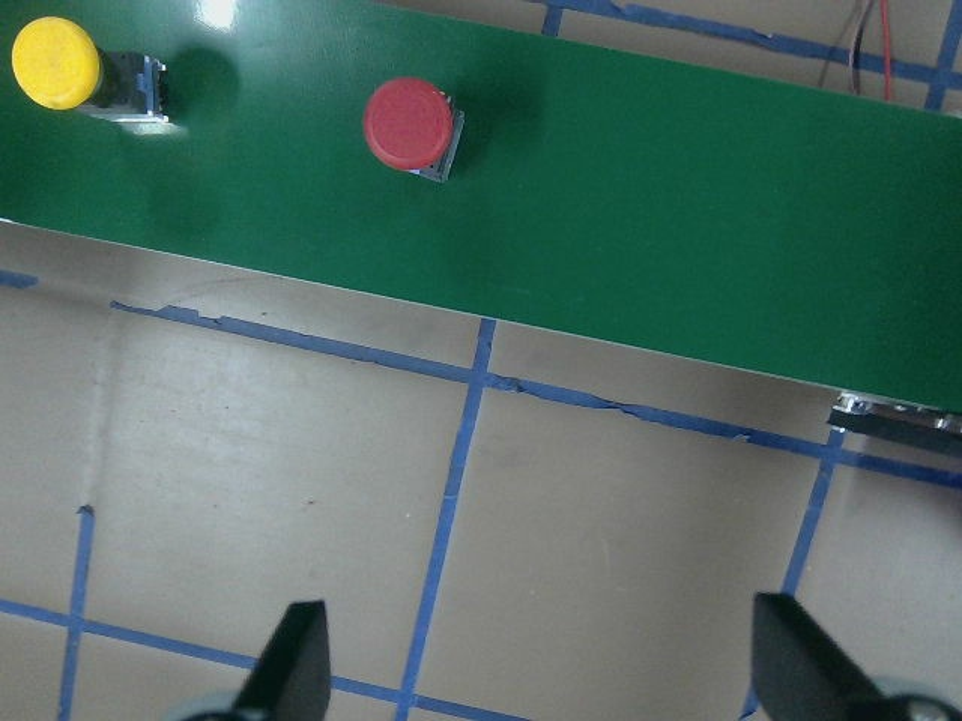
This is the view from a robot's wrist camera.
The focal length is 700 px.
- Which direction, as seen by the camera, would carry the red button seen at (406, 123) away from the yellow button seen at (57, 62) rather than toward it: left or right?
A) right B) left
- A
- Bucketing x into two bins where bin 0 is the right half, which does the yellow button seen at (57, 62) fall in, column 0 or column 1?
A) column 1 B) column 0
- A
- Relative to the red button seen at (406, 123), which way, right or left in the camera view, is the gripper's sideways misalignment?
A) left B) right
- B
